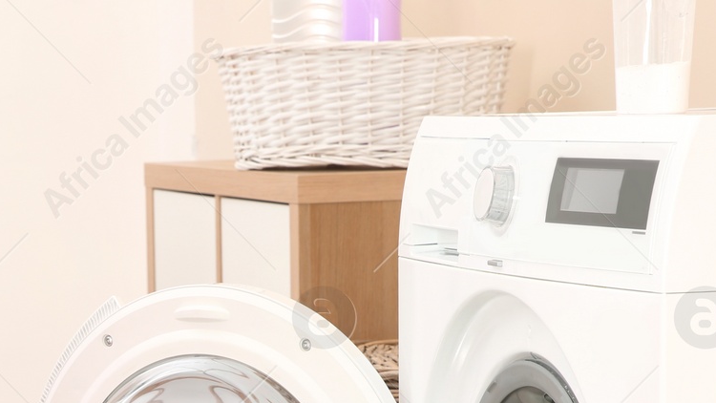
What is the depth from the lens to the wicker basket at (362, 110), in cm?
349.8
